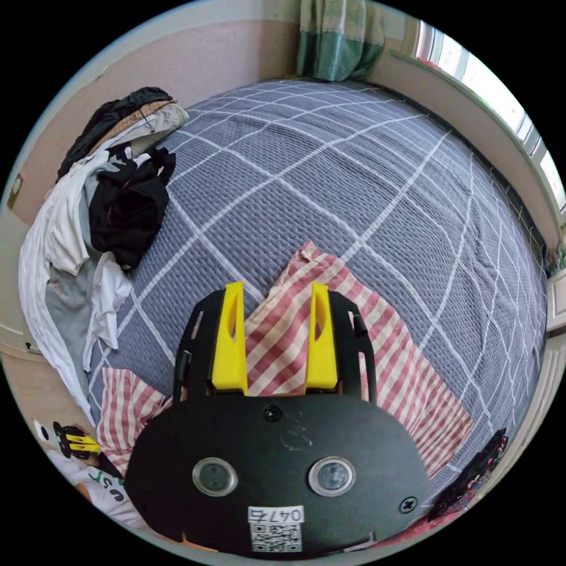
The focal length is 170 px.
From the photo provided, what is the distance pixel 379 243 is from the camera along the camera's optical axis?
0.208 metres

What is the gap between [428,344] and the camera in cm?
17.6

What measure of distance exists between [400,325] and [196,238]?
1.009 ft

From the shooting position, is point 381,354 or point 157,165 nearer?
point 381,354

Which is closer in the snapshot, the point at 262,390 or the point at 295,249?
the point at 262,390

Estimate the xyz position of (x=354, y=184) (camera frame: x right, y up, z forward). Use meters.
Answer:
(0.117, 0.171, 0.235)

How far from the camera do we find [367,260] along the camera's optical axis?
0.203 metres

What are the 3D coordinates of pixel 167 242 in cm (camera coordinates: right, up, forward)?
(-18.4, 6.8, 21.5)

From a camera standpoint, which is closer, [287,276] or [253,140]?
[287,276]

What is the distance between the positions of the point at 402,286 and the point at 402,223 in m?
0.107

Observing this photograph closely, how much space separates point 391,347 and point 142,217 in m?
0.387

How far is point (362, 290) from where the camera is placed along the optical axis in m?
0.194

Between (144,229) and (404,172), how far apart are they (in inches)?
19.25

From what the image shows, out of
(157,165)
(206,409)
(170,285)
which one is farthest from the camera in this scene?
(157,165)

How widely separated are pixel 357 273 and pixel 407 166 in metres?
0.311

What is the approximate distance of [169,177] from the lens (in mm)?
252

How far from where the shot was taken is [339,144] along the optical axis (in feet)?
0.862

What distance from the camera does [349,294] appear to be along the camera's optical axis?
187 millimetres

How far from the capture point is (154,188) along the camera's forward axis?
187 mm

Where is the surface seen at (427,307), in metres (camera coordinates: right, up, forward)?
(0.209, -0.032, 0.187)

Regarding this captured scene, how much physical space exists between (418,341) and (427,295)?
0.228 feet

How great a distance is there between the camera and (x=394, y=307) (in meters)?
0.189

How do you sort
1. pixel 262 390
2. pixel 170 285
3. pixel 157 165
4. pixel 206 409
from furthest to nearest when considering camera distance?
1. pixel 157 165
2. pixel 170 285
3. pixel 262 390
4. pixel 206 409
